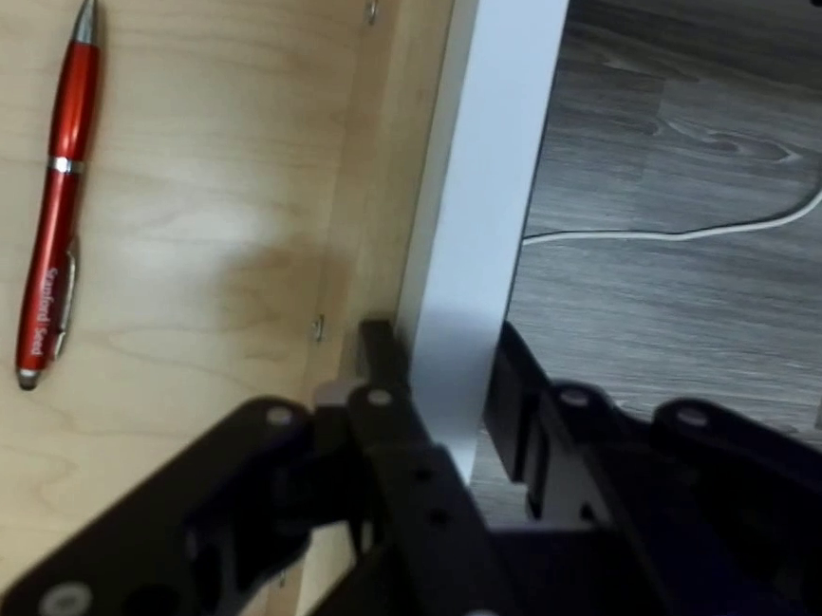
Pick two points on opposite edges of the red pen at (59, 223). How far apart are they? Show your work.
Physical span ≈ 13.5 cm
Edges: (33, 387), (96, 1)
Span in the image = √((96 - 33)² + (387 - 1)²) = 391 px
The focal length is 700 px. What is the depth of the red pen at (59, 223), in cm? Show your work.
Distance from the camera = focal length · physical span / span in the image = 700 · 13.5 / 391 = 24.2 cm
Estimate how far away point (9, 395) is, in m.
0.255
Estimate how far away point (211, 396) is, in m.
0.261
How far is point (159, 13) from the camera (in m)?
0.235
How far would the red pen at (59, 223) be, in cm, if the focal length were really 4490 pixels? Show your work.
Distance from the camera = focal length · physical span / span in the image = 4490 · 13.5 / 391 = 155.0 cm
